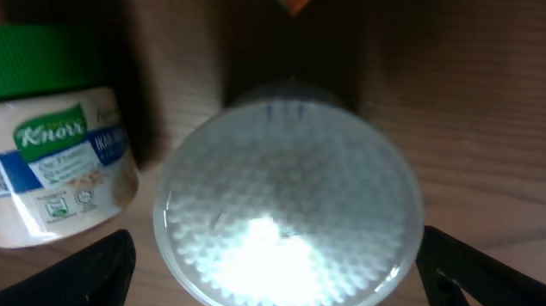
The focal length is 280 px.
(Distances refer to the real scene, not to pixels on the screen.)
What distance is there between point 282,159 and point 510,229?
17.7cm

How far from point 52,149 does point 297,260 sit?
0.324 ft

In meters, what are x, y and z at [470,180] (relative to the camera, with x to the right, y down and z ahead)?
(0.115, 0.016, 0.162)

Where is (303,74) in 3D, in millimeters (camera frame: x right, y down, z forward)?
(16, -41, 146)

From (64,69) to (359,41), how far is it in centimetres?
13.0

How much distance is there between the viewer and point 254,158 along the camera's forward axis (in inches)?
3.11

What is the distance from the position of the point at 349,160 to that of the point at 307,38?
8.6 centimetres

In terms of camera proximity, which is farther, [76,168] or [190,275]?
[76,168]

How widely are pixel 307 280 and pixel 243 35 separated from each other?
11.5 centimetres

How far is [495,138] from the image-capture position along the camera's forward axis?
153 millimetres

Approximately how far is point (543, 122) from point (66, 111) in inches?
8.97

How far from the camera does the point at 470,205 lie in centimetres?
16.8

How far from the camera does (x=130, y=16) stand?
139mm

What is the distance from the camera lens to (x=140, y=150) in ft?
0.54

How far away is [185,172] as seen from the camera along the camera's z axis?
8.1cm

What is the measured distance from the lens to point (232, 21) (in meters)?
0.14

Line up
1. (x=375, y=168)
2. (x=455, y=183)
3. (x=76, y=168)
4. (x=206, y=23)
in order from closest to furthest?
(x=375, y=168)
(x=76, y=168)
(x=206, y=23)
(x=455, y=183)

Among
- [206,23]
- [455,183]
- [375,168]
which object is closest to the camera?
[375,168]

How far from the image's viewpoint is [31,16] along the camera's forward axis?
0.14 metres

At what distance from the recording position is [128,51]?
0.476 feet

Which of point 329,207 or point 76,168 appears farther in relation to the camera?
point 76,168

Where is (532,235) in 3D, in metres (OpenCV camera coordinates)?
(0.160, 0.051, 0.173)

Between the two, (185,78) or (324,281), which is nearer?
(324,281)
